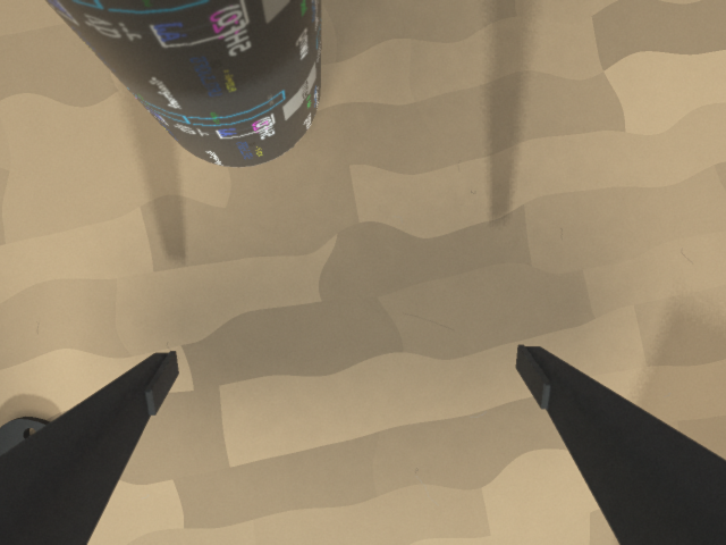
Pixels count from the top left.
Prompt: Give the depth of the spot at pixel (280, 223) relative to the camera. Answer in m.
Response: The depth is 0.171 meters.

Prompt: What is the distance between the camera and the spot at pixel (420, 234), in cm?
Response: 17.5 centimeters from the camera.

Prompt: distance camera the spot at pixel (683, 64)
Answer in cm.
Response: It's roughly 18.5 centimeters from the lens.

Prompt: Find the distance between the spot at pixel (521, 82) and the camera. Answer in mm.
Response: Approximately 180 millimeters.

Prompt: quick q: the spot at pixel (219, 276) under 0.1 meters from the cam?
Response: no

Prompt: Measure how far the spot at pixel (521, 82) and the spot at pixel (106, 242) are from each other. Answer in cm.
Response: Estimated: 14.7 centimeters.

